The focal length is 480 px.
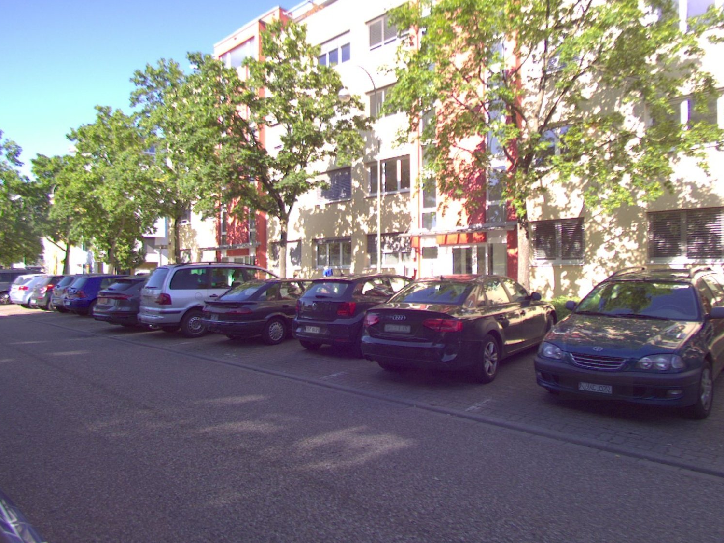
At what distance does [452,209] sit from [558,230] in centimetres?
483

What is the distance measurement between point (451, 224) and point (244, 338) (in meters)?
11.5

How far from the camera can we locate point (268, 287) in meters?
10.2

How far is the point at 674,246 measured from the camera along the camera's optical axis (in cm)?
1456

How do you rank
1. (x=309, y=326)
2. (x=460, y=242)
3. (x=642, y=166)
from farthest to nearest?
(x=460, y=242) → (x=642, y=166) → (x=309, y=326)

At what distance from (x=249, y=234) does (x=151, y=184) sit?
7.06 metres

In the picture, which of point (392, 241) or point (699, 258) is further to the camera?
point (392, 241)

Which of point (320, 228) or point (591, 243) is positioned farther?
point (320, 228)

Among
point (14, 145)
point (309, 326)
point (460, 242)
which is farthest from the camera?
point (14, 145)

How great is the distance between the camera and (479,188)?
16.5 m

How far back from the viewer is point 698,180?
13886 mm

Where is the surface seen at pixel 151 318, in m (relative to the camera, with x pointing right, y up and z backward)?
(-4.76, -1.03, -11.16)

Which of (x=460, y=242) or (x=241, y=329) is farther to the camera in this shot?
(x=460, y=242)

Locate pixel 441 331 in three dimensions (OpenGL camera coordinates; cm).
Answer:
(100, -72, -594)

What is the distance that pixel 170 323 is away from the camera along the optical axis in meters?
11.1

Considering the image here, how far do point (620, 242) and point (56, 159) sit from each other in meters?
34.5

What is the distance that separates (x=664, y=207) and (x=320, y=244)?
16.1m

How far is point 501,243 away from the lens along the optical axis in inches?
706

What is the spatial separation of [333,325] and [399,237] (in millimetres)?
14179

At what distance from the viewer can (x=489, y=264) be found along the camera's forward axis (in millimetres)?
18386

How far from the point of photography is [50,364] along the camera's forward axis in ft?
27.4

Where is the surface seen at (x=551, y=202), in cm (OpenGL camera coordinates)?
(678, 239, -1691)

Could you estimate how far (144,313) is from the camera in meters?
11.7
